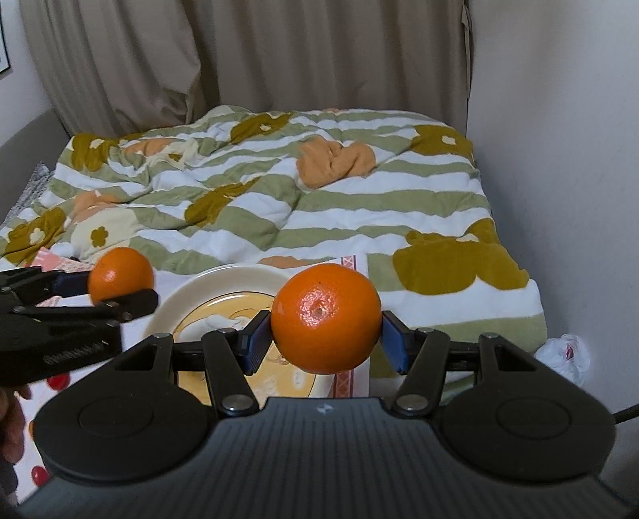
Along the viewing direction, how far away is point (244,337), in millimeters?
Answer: 105
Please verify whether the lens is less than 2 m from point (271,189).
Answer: Yes.
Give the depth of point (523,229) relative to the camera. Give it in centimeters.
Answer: 71.6
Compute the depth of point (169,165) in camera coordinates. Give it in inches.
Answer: 34.0
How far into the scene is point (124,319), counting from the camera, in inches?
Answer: 5.8
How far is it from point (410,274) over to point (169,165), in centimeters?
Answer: 82.0
